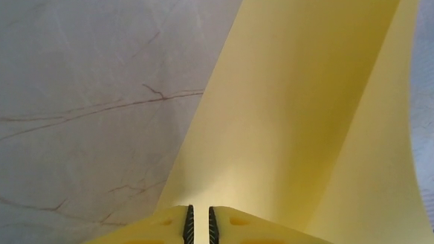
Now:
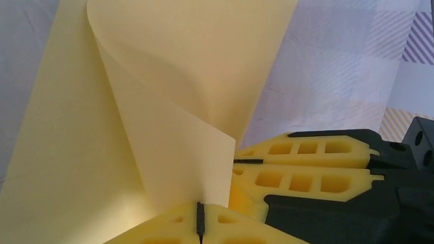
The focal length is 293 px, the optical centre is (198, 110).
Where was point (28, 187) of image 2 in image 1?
[216, 102]
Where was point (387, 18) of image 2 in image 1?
out of view
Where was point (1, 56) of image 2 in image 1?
out of view
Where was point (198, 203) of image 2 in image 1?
on the gripper
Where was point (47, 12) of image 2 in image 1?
out of view
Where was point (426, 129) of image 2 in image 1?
out of view
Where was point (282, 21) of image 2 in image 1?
out of view
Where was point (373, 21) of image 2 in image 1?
out of view
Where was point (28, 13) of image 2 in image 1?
out of view
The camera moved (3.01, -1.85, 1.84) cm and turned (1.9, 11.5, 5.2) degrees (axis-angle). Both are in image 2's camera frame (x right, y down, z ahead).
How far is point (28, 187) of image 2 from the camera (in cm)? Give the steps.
In image 1: (216, 102)
Lens distortion: small
Corrected for the turn = (216, 102) rotated by (-1.9, -11.5, -5.2) degrees = (157, 113)
Parallax in x = 157 - 28 = 129 px
Pixels from centre = 157 - 198 = -41 px
Depth = (focal length * move right - pixels from centre * move ahead) / parallax = (293 * 3.01 - (-41) * 1.84) / 129 = (881.93 - (-75.44)) / 129 = 957.37 / 129 = 7.4 cm
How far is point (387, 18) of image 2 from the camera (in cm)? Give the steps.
In image 1: out of view, so can't triangulate
Depth: about 32.5 cm
